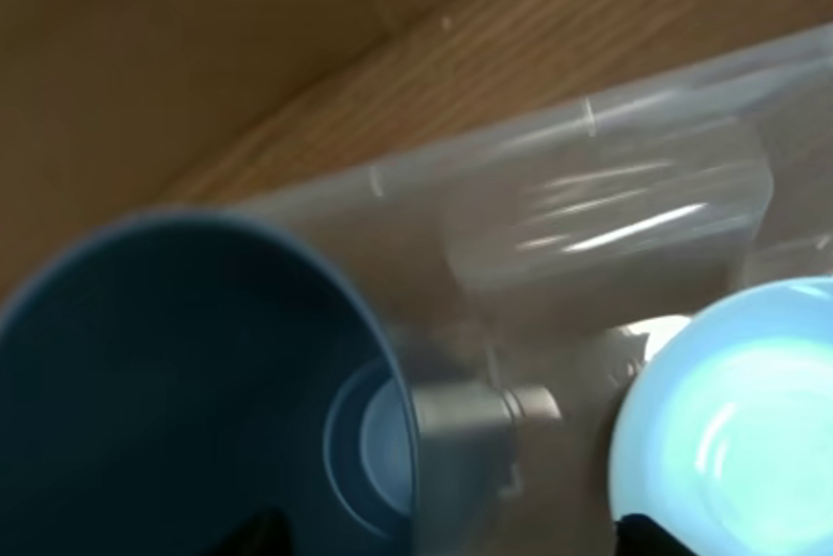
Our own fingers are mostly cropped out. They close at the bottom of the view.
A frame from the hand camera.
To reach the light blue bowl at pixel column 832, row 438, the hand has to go right.
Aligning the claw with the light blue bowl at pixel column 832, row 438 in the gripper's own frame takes 12.5 cm to the right and 5.0 cm down.
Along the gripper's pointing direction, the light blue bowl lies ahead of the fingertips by 9.1 cm.
